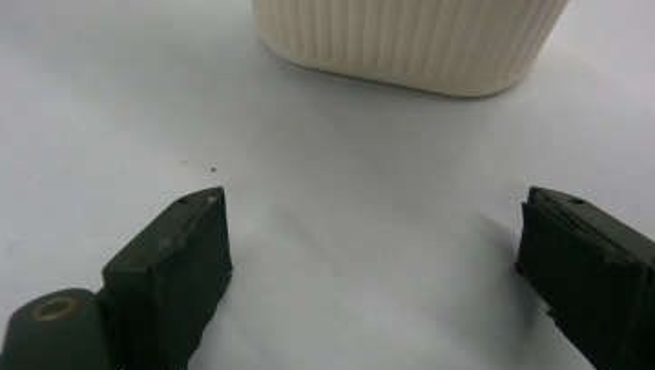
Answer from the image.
distance camera to pixel (480, 230):
10.7 cm
est. distance pixel (154, 281) to pixel (429, 232):
7.2 cm
more remote of pixel (148, 73) and pixel (429, 232):
pixel (148, 73)
